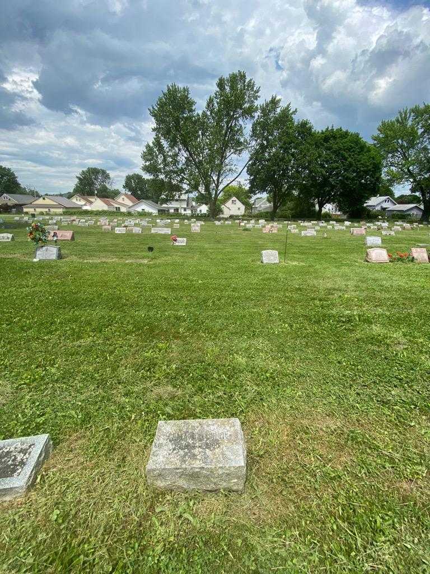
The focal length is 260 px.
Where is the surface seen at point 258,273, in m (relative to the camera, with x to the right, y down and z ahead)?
(1.46, -0.44, 8.77)

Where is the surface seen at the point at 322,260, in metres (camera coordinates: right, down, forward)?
(4.60, -1.13, 11.12)

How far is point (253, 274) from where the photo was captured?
8.63 meters

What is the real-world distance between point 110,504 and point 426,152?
52.6m

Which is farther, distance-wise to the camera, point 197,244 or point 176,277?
point 197,244

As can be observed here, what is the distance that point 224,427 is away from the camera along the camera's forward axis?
2467mm

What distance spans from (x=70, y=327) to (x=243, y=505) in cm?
418

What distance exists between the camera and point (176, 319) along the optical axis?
17.3 ft

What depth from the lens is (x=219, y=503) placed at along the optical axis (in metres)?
2.09

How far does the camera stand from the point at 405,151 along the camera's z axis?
129 feet

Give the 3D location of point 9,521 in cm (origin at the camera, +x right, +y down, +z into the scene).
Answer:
(-152, 172, 192)

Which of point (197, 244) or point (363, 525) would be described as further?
point (197, 244)

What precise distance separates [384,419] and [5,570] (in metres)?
3.41

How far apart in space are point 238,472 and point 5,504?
1.85 metres

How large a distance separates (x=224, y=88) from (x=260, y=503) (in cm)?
4851

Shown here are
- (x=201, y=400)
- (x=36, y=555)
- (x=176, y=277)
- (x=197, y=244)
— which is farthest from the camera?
(x=197, y=244)

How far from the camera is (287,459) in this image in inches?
94.7

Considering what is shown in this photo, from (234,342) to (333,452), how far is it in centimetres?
219

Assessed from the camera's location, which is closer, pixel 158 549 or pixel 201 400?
pixel 158 549

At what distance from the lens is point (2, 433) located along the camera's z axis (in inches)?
106

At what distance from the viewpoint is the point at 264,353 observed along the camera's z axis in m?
4.04

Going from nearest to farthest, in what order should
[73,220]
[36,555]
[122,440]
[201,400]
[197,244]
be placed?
[36,555] → [122,440] → [201,400] → [197,244] → [73,220]

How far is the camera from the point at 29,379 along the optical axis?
3.46 meters
